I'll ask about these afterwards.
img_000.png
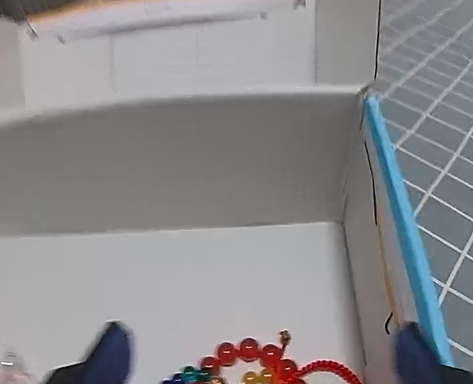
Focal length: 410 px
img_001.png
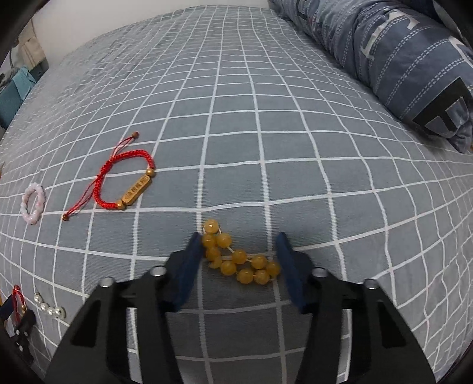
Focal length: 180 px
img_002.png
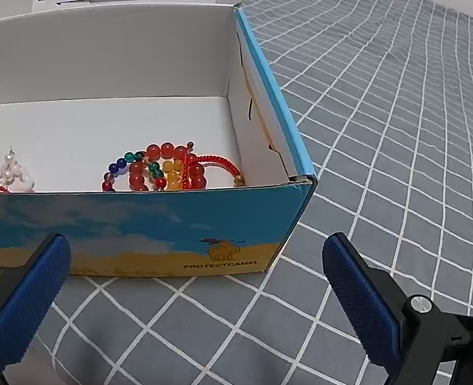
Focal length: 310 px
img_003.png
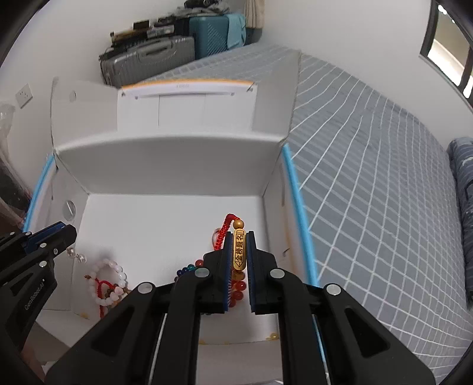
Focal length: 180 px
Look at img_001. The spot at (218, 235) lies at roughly 0.116 metres from the camera.
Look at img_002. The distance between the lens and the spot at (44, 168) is 0.273 metres.
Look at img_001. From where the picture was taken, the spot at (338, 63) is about 0.324 metres away.
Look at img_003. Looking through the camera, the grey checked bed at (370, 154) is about 0.440 metres away.
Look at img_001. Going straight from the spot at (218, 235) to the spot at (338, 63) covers 0.486 metres.
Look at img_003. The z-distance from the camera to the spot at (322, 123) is 0.487 metres.
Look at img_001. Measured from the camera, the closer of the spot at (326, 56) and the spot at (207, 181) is the spot at (207, 181).
